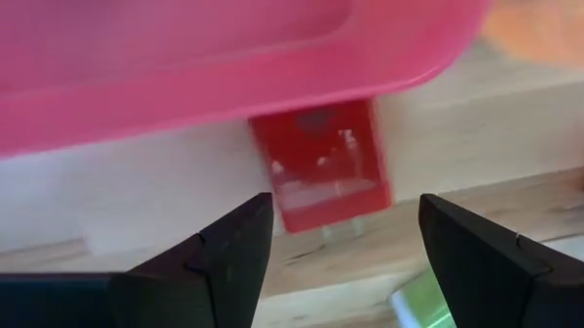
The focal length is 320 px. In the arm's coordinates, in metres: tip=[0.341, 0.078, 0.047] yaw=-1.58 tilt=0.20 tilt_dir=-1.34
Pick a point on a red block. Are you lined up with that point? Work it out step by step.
Red block: pixel (322, 162)
Going straight down, the gripper lands at: (335, 195)
Error right in the picture ≈ -0.005 m
Error up in the picture ≈ 0.014 m
Picture right, in the arm's axes = (cos(yaw), sin(yaw)) = (cos(-1.58), sin(-1.58)) = (-0.009, -1.000)
Picture up, in the arm's axes = (-sin(yaw), cos(yaw)) = (1.000, -0.009)
Move = error right × picture right + error up × picture up = -0.005 × (-0.009, -1.000) + 0.014 × (1.000, -0.009) = (0.014, 0.005) m
Goal = tip + move = (0.341, 0.078) + (0.014, 0.005) = (0.355, 0.083) m
Distance to move = √(0.014² + 0.005²) = 0.015 m
Lined up (within 0.02 m)? 0.015 < 0.02, so yes
